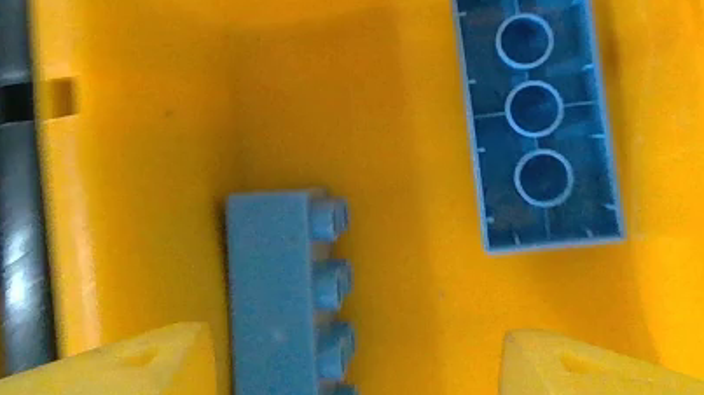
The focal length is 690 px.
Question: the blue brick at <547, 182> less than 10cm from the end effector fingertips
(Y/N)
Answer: Y

